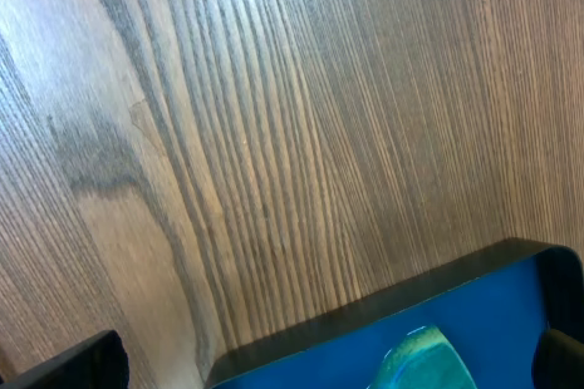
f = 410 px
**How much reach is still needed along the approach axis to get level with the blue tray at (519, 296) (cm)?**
17.9

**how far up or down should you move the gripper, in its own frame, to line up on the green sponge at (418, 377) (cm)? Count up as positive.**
-15.2

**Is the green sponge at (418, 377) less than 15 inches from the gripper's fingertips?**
yep

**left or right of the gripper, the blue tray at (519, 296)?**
right

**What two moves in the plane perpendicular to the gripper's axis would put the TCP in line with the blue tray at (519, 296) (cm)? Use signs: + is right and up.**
[14.5, -12.6]

